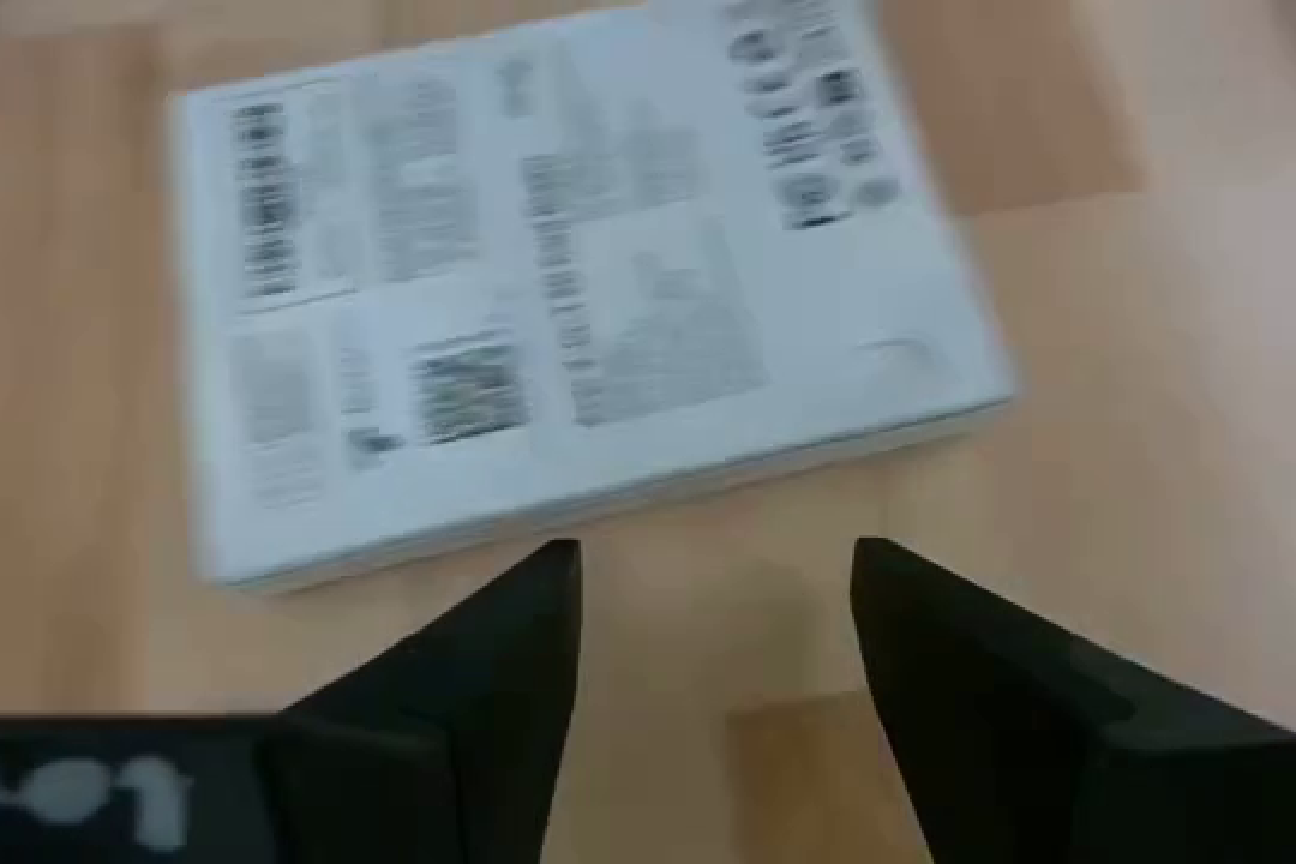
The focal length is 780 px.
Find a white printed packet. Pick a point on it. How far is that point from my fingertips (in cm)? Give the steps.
Where the fingertips would meet: pixel (725, 574), depth ≈ 11.0 cm
White printed packet: pixel (582, 289), depth ≈ 11.4 cm
Forward = object depth − fingertip depth = 11.4 − 11.0 = 0.4 cm
Right of the fingertips ≈ -2.1 cm
Down from the fingertips ≈ -4.1 cm
Distance = √(forward² + right² + down²) = √(0.4² + (-2.1)² + (-4.1)²) = 4.6 cm
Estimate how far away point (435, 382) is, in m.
0.110
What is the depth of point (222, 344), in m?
0.114
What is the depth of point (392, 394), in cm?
10.9
